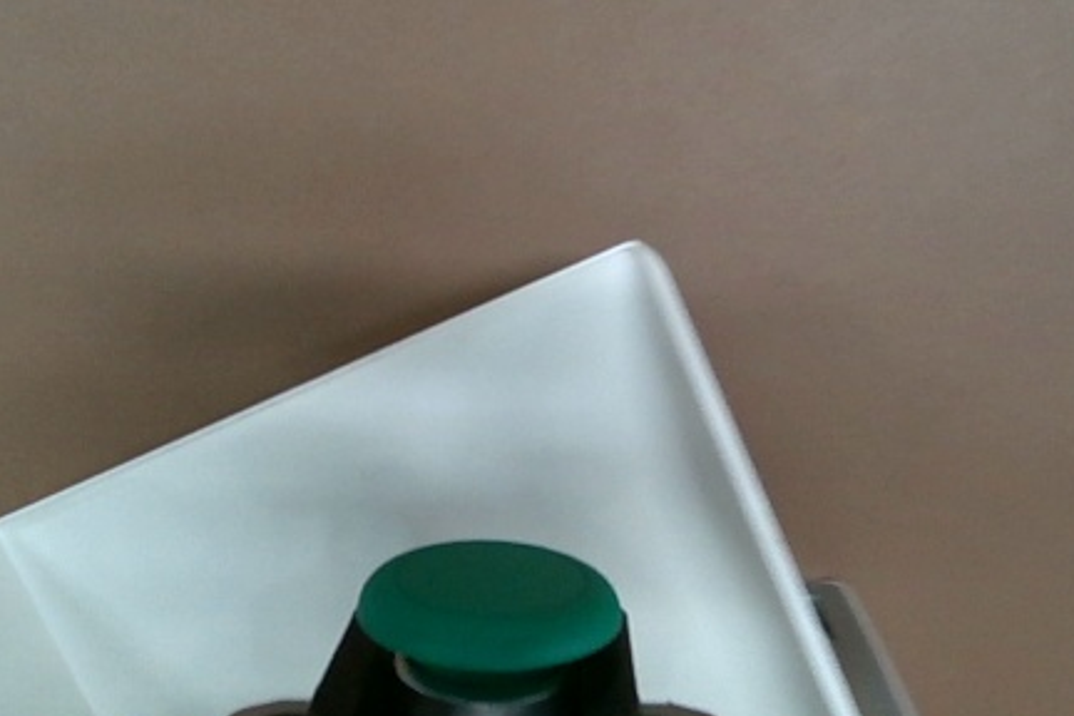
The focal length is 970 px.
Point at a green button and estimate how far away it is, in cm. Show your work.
Pixel: (471, 607)
Endpoints: (361, 621), (616, 594)
Size in the image = √((616 - 361)² + (621 - 594)²) = 256 px
Actual size ≈ 4.0 cm
Depth = focal length · actual size / size in the image = 970 · 4.0 / 256 = 15.2 cm
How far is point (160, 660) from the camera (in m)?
0.349
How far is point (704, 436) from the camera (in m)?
0.310
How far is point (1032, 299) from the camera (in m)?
0.372
